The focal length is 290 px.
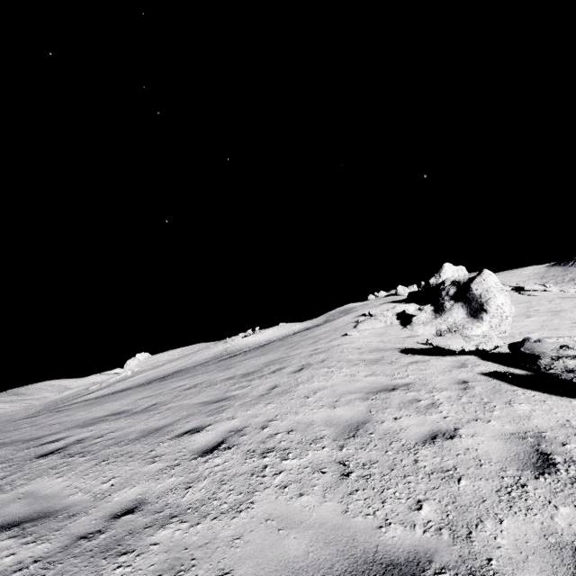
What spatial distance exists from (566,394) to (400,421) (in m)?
2.75

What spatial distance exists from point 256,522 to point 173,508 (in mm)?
1104

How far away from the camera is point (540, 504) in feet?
7.97

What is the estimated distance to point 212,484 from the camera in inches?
139

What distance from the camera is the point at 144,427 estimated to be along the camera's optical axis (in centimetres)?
643

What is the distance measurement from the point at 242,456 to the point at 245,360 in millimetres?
9308

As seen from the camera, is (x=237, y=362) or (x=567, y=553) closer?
(x=567, y=553)

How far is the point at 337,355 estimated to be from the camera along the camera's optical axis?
910 centimetres

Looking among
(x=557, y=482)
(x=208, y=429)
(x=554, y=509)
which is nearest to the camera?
(x=554, y=509)

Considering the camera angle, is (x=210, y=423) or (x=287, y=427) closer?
(x=287, y=427)

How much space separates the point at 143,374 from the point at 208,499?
4735 cm

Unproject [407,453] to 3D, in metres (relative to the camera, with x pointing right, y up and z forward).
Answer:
(1.47, -2.03, 3.54)

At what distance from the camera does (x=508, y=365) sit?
21.4ft

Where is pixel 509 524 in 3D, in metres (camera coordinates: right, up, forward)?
(1.76, -1.87, 2.29)

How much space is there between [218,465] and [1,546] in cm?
225

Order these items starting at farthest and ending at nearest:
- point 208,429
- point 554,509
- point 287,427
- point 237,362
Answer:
point 237,362
point 208,429
point 287,427
point 554,509

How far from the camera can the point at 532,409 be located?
4.14m

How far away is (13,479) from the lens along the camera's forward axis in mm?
4930

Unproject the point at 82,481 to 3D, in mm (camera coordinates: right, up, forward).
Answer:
(-3052, -2878, 4273)

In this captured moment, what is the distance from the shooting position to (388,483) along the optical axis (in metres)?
3.02

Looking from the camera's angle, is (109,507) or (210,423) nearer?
(109,507)

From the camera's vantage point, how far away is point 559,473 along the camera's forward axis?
275 cm

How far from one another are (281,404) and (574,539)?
14.2 feet
